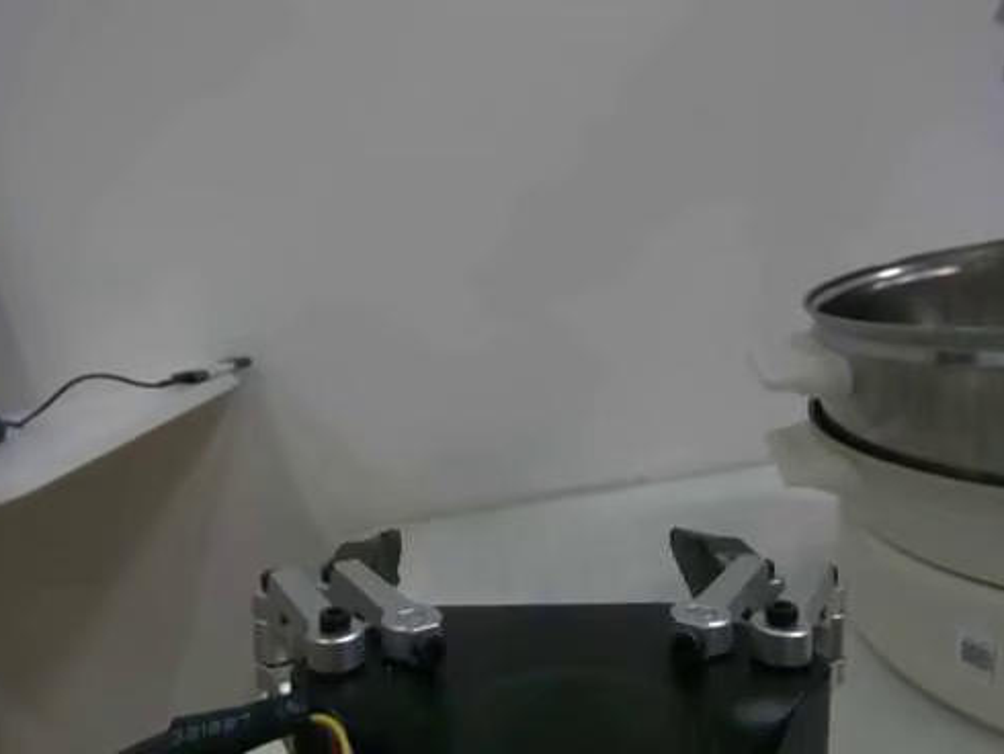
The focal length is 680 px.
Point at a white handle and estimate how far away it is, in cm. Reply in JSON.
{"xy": [798, 367], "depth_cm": 37.4}
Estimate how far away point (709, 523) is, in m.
0.626
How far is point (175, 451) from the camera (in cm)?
76.4
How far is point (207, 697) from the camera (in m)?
0.836
